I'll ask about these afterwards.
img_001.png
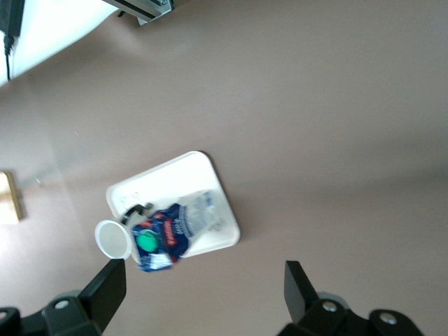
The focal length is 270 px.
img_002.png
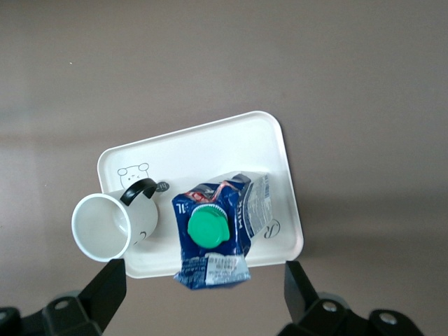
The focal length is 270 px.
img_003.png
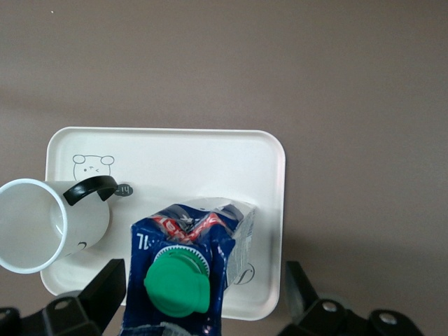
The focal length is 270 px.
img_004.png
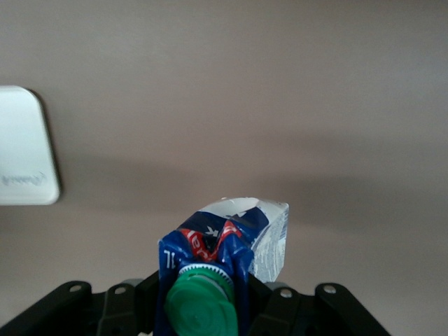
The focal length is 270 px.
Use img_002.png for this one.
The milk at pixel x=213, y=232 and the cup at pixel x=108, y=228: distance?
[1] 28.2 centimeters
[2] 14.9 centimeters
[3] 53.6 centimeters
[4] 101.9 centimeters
1

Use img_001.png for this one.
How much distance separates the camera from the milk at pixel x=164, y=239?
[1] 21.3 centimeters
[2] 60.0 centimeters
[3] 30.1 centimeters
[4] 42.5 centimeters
4

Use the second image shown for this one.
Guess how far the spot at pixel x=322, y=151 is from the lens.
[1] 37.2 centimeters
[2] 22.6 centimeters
1

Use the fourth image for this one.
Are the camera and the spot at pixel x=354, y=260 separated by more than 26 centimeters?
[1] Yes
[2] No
1

